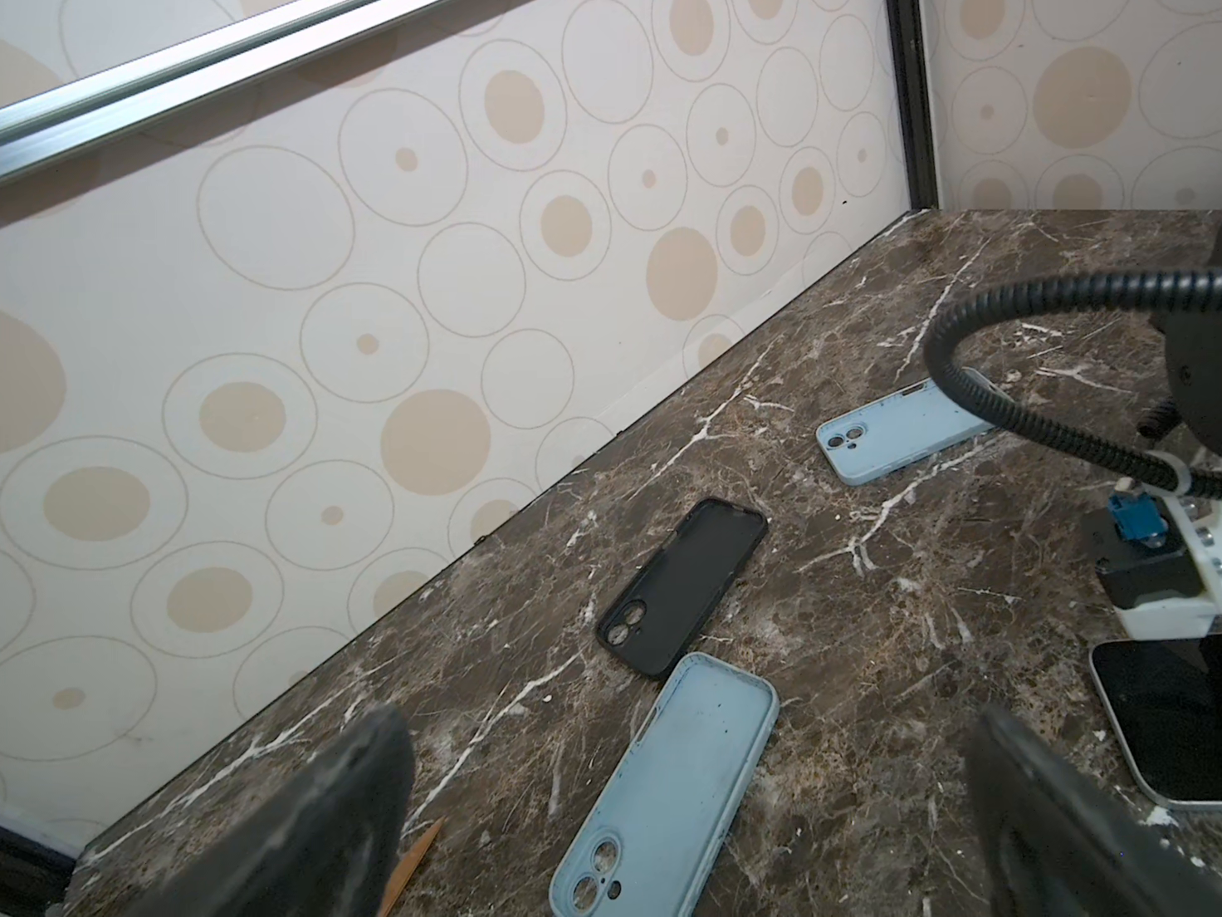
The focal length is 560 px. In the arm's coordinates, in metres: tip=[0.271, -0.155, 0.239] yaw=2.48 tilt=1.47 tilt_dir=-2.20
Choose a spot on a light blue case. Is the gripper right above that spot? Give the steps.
Light blue case: pixel (638, 860)
Spot straight below the gripper: below the image
Gap right in the image ≈ -0.115 m
Gap up in the image ≈ 0.082 m
Image right, in the arm's axes = (cos(yaw), sin(yaw)) = (cos(2.48), sin(2.48)) = (-0.789, 0.614)
Image up, in the arm's axes = (-sin(yaw), cos(yaw)) = (-0.614, -0.789)
Move = gap right × image right + gap up × image up = -0.115 × (-0.789, 0.614) + 0.082 × (-0.614, -0.789) = (0.040, -0.135) m
Target = tip + move = (0.271, -0.155) + (0.040, -0.135) = (0.311, -0.290) m
Length of the move = √(0.040² + (-0.135)²) = 0.141 m
Lined up (within 0.02 m)? 0.141 ≥ 0.02, so no
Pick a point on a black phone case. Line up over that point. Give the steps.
Black phone case: pixel (682, 607)
Spot straight below the gripper: below the image
Gap right in the image ≈ -0.086 m
Gap up in the image ≈ 0.228 m
Image right, in the arm's axes = (cos(yaw), sin(yaw)) = (cos(2.48), sin(2.48)) = (-0.789, 0.614)
Image up, in the arm's axes = (-sin(yaw), cos(yaw)) = (-0.614, -0.789)
Move = gap right × image right + gap up × image up = -0.086 × (-0.789, 0.614) + 0.228 × (-0.614, -0.789) = (-0.072, -0.233) m
Target = tip + move = (0.271, -0.155) + (-0.072, -0.233) = (0.199, -0.388) m
Length of the move = √((-0.072)² + (-0.233)²) = 0.244 m
Already lined up (within 0.02 m)? 0.244 ≥ 0.02, so no
